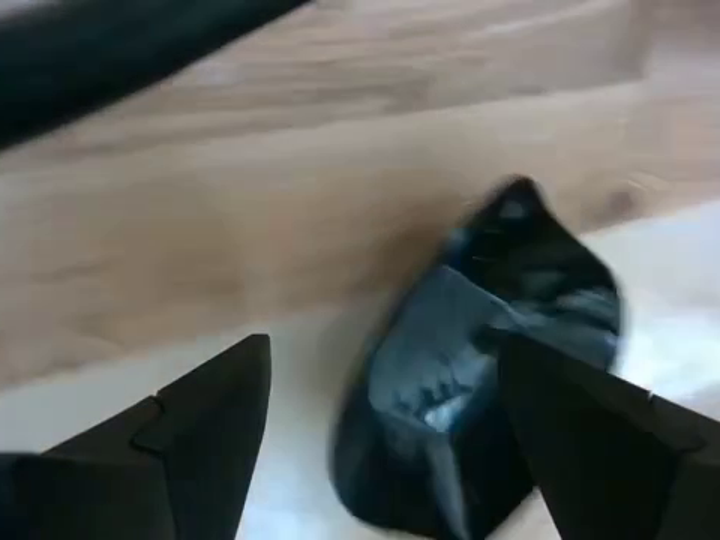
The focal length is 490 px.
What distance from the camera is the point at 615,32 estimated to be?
0.135 metres

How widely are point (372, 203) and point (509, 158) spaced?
42 millimetres

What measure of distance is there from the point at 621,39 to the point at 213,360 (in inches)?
5.38

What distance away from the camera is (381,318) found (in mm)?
137

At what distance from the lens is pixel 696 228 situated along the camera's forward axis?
178 mm

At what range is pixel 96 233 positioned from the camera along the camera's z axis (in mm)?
101

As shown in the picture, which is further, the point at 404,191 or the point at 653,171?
the point at 653,171

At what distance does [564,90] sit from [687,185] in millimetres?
67

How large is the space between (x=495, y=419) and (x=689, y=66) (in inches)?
4.78

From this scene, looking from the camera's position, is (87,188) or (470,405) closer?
(87,188)

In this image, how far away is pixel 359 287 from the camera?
0.428 feet

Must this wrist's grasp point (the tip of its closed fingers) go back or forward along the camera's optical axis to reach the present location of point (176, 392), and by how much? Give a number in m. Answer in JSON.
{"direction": "back", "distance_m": 0.035}

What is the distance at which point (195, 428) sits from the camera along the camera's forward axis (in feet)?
0.215

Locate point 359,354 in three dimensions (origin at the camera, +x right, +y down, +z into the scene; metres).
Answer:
(0.000, 0.024, 0.138)

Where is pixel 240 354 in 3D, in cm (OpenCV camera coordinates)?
(-2.3, 1.6, 9.2)

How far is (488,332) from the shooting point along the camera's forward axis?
12.7 cm

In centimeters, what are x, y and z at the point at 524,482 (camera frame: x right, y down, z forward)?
(4.6, 6.0, 13.7)

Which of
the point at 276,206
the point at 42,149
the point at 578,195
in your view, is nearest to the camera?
the point at 42,149

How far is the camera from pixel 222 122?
0.340ft

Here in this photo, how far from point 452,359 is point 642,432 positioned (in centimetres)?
6.4

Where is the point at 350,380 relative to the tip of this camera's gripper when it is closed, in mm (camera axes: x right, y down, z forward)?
(-9, 12, 30)

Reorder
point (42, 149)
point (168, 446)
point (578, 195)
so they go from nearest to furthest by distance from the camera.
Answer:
point (168, 446) < point (42, 149) < point (578, 195)

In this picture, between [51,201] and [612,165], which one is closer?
[51,201]

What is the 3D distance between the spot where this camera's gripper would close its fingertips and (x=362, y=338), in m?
0.028

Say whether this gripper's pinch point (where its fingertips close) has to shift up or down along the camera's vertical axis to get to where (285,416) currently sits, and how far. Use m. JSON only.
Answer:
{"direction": "down", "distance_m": 0.021}

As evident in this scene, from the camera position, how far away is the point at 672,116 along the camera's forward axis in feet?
0.507

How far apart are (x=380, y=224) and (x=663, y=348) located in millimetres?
141
